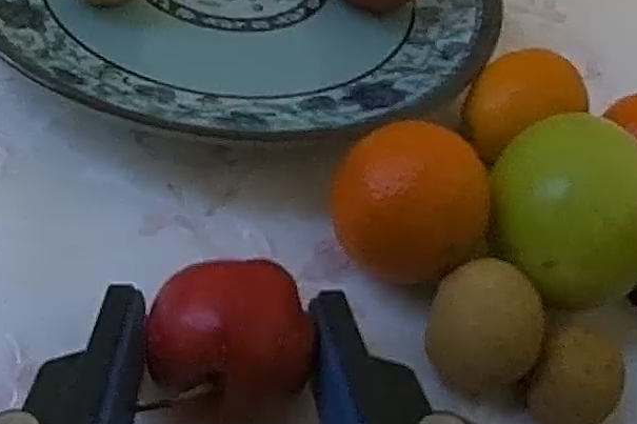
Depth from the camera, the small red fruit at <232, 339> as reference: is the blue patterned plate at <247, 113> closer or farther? farther
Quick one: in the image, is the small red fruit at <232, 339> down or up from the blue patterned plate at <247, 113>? down
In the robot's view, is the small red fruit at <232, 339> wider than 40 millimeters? no
